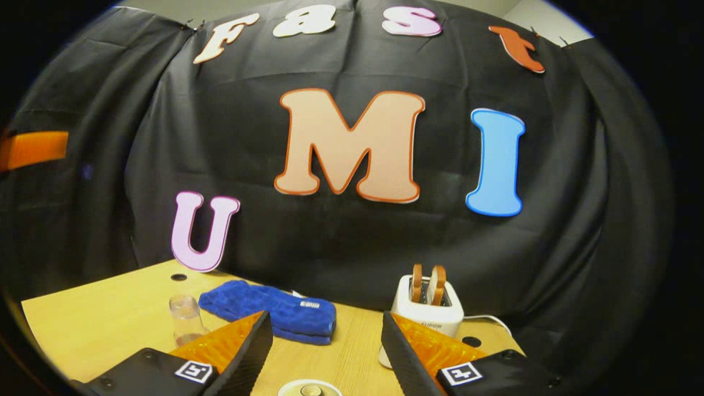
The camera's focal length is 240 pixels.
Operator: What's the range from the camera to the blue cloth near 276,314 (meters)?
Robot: It's 0.439 meters away.
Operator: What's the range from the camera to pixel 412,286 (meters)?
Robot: It's 0.416 meters away.
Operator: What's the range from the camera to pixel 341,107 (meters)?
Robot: It's 0.585 meters away.
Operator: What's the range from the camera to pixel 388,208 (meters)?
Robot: It's 0.581 meters away.
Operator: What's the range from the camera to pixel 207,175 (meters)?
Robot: It's 0.658 meters away.
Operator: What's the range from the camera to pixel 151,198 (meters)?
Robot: It's 0.608 meters away.
